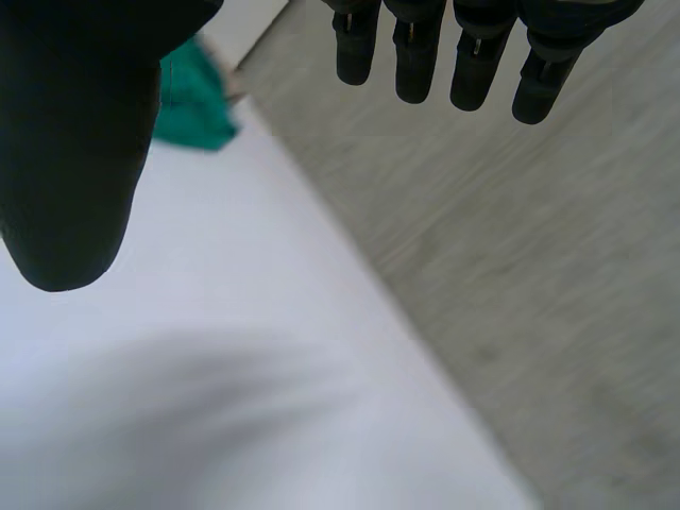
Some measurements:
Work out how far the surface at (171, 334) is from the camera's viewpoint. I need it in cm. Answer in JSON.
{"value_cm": 27.3}

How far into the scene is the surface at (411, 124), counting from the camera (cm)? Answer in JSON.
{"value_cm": 70.2}

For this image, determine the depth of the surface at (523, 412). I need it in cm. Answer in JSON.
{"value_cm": 55.7}

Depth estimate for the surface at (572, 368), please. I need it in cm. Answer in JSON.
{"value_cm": 53.7}

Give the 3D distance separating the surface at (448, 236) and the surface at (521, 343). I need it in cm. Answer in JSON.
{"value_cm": 18.5}

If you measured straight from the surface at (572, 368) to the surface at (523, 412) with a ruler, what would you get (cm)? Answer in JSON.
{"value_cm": 8.7}

